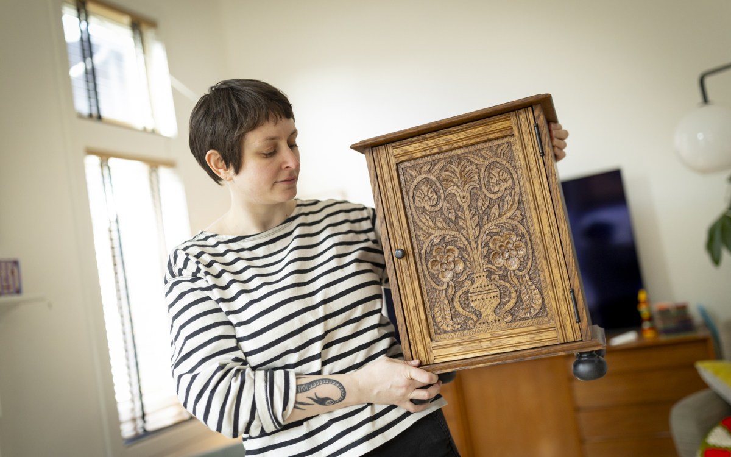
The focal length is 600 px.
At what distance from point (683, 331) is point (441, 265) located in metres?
2.52

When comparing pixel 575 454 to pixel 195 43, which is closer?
pixel 575 454

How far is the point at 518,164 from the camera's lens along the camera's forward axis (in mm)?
967

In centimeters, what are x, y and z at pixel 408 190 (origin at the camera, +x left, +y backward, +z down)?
(-7, -103, -7)

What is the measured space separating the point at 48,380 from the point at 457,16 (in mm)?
3005

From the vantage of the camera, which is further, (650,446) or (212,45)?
(212,45)

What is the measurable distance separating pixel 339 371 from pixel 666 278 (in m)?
2.86

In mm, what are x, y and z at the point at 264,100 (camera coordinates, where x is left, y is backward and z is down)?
(185, -1103, -234)

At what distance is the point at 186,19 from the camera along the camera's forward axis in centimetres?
397

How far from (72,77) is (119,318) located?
4.09 feet

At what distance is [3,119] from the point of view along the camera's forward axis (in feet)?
8.44

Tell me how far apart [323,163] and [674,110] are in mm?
2143

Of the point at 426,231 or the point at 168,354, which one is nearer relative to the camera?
the point at 426,231

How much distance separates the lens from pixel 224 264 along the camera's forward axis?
112 cm

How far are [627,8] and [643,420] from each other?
7.34ft

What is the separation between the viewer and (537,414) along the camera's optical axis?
3154mm

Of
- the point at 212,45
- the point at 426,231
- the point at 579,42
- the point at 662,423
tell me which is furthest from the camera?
the point at 212,45

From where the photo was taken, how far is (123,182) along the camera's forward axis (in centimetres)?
327

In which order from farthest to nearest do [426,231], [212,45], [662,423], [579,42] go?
[212,45], [579,42], [662,423], [426,231]

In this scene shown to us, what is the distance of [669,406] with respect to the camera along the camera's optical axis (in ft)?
9.61

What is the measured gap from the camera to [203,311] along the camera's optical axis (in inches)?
41.5

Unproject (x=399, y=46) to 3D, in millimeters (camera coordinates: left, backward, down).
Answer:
(-220, -3908, -1183)

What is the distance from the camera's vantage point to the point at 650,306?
336 cm
